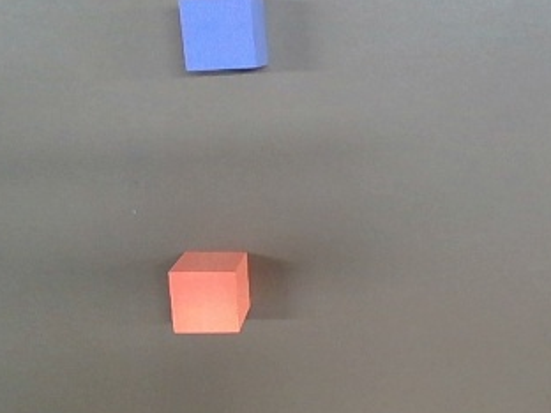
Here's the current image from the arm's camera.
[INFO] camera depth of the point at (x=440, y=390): 0.698 m
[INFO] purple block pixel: (x=225, y=34)
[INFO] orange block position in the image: (x=211, y=293)
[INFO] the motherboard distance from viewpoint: not in view
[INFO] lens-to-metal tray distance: metal tray not visible
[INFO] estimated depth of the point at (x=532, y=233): 0.640 m
